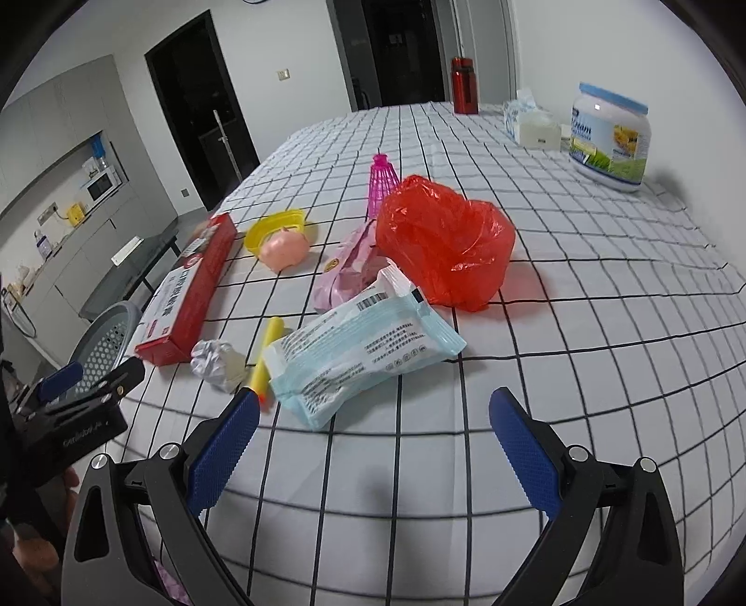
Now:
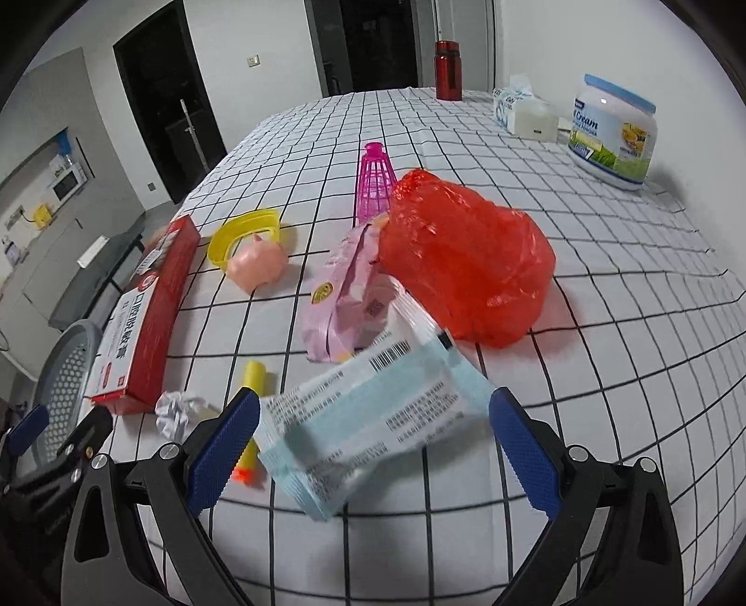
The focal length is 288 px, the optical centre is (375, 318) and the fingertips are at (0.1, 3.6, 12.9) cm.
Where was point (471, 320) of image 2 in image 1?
[447, 289]
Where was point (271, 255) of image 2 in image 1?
[296, 244]
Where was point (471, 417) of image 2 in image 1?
[434, 352]
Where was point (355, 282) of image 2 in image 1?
[357, 259]
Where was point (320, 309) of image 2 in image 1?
[327, 275]
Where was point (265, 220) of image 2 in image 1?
[293, 218]
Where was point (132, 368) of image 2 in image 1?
[176, 322]
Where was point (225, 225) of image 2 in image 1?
[259, 223]
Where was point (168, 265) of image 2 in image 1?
[210, 250]
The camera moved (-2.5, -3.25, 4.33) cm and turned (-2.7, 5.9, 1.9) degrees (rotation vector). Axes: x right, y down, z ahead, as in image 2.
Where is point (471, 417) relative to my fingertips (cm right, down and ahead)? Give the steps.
In image 1: (434, 352)
Lens distortion: too large to triangulate
Depth ≈ 11.4 cm
Right of the camera ≈ 4.2 cm
Down from the camera ≈ 4.3 cm
Offset = (right, down, depth) − fingertips = (4.2, 4.3, 11.4) − (0.1, 3.6, 12.9) = (4.1, 0.7, -1.5) cm
Between the fingers? maybe
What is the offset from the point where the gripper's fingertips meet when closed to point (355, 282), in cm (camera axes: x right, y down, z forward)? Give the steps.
In image 1: (357, 259)
Lens distortion: small
Corrected for the turn = (357, 259) rotated by (2.7, -5.9, -1.9) degrees = (324, 245)
Parallax in y = 245 − 282 = -37 px
Pixels from centre = 245 − 318 = -73 px
Depth = (focal length × move down − pixels from centre × move ahead) ÷ parallax = (288 × (-3.25) − (-73) × 4.33) ÷ (-37) = (-936 − (-316.09)) ÷ (-37) = -619.91 ÷ (-37) = 16.8 cm
Right of the camera = (x − centre x) × depth ÷ focal length = (355 − 375) × 16.8 ÷ 288 = -1.2 cm
Down from the camera = (y − centre y) × depth ÷ focal length = (282 − 318) × 16.8 ÷ 288 = -2.1 cm
Offset = (right, down, depth) − fingertips = (-1.2, -2.1, 16.8) − (0.1, 3.6, 12.9) = (-1.3, -5.7, 3.9) cm
Between the fingers? no
